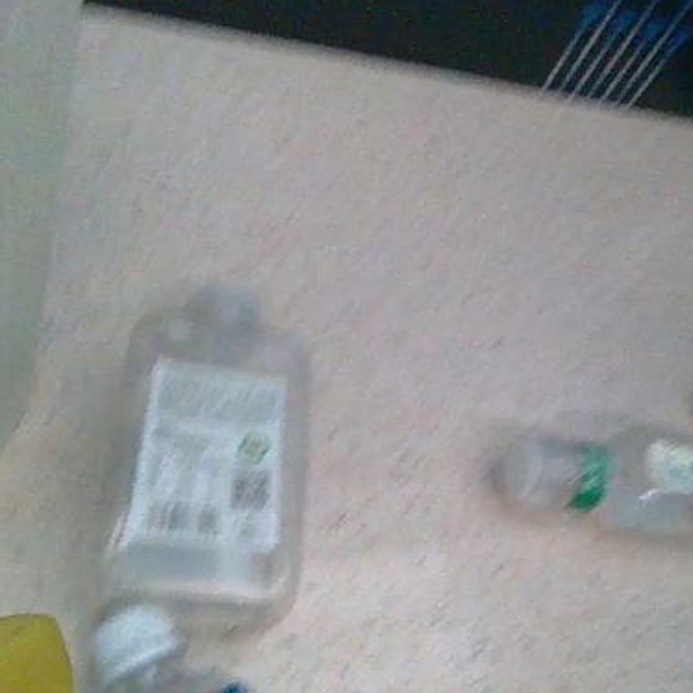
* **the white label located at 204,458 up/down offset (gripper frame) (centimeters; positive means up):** -9
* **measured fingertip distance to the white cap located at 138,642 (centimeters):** 21
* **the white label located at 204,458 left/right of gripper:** left
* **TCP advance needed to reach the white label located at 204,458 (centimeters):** 19
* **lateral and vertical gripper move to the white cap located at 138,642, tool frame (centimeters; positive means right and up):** [-11, -13]
